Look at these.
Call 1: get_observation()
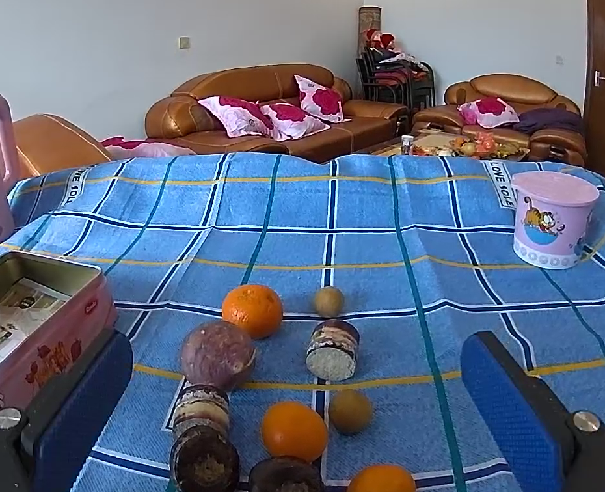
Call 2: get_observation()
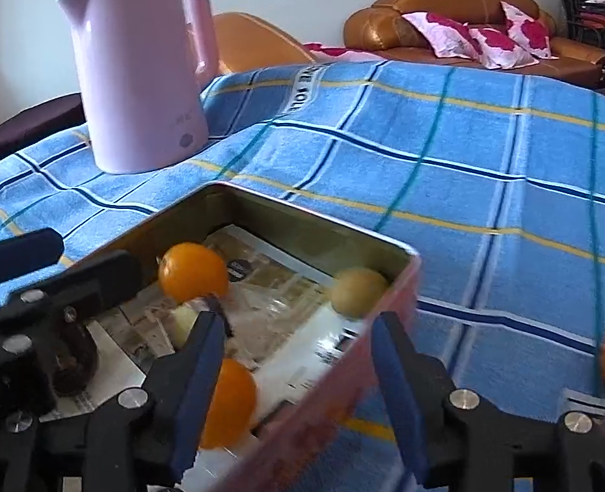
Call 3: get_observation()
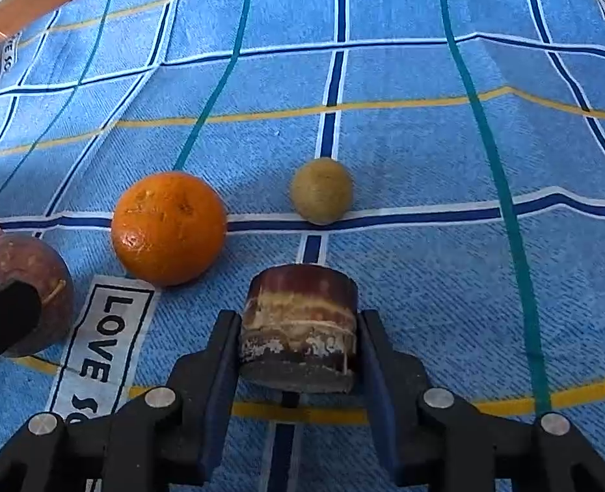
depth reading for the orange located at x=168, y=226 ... 135 mm
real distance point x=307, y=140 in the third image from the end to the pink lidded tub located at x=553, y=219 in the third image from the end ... 2255 mm
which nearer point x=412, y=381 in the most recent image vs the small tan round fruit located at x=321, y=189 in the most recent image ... point x=412, y=381 in the most recent image
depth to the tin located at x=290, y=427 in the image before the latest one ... 120 mm
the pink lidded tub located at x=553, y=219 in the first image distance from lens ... 344 mm
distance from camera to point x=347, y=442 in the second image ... 152 mm
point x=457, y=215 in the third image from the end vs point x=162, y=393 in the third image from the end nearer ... point x=162, y=393 in the third image from the end
